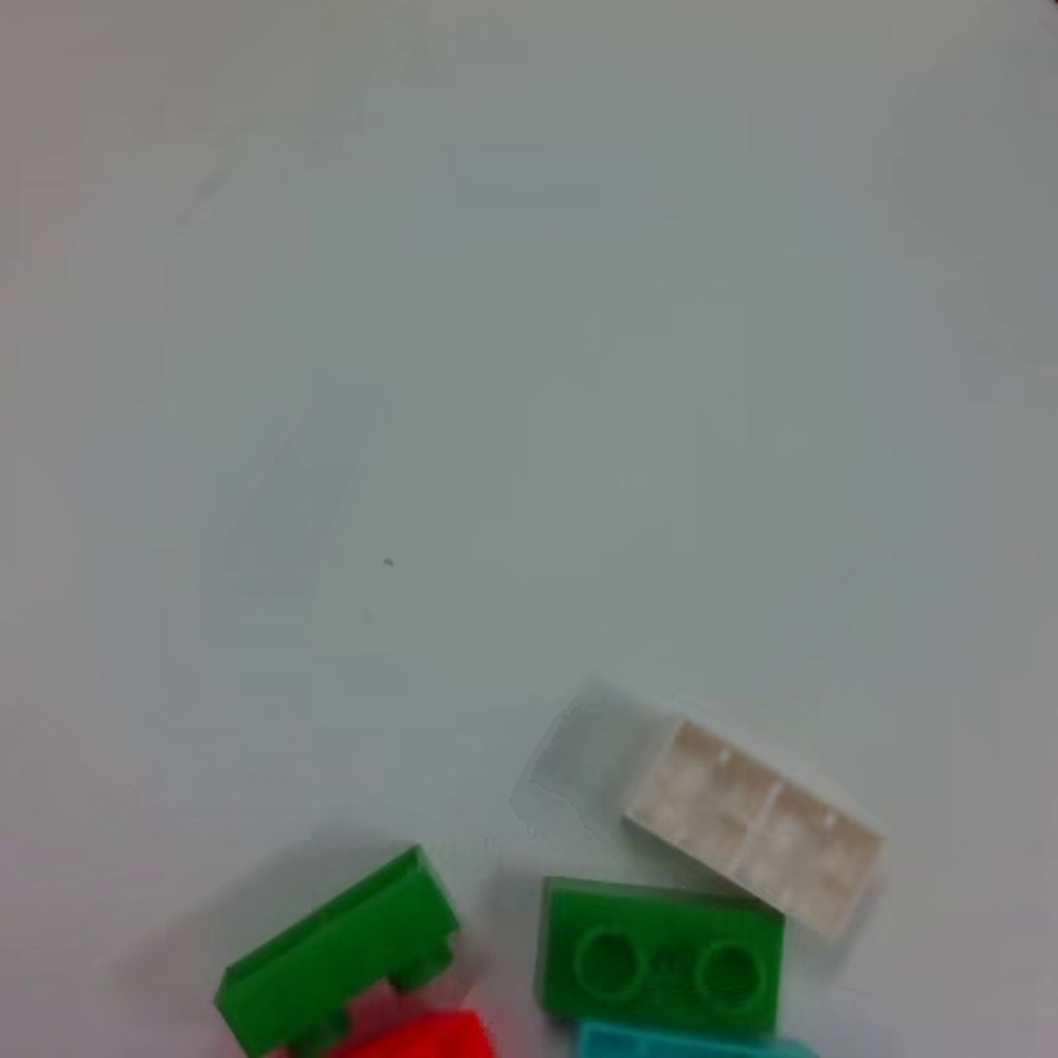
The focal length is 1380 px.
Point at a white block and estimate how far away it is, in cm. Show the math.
Location: (754, 816)
Edge pixels: (651, 762), (862, 891)
Size in the image = √((862 − 651)² + (891 − 762)²) = 247 px
Real size ≈ 3.2 cm
Distance = focal length × real size / size in the image = 1380 × 3.2 / 247 = 17.9 cm
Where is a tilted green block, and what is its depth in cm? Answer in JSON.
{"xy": [341, 981], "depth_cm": 17.5}
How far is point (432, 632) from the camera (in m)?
0.20
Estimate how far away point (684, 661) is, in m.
0.20
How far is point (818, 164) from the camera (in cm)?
20.2
